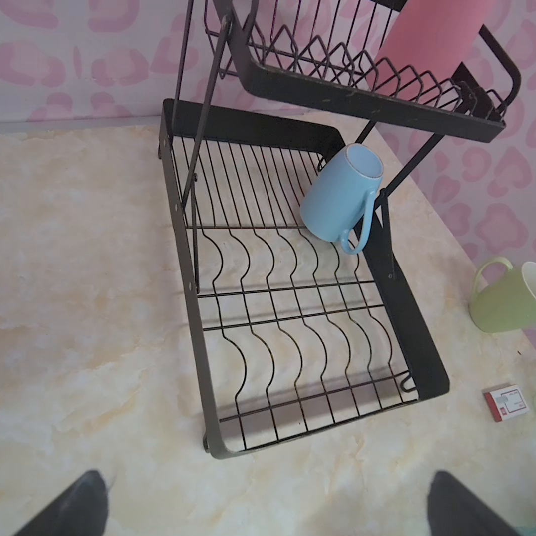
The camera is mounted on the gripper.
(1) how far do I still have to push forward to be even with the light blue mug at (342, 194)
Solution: Around 14.7 inches to go.
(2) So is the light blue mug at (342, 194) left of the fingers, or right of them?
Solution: The light blue mug at (342, 194)? right.
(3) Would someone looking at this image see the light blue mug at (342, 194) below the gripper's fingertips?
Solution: No.
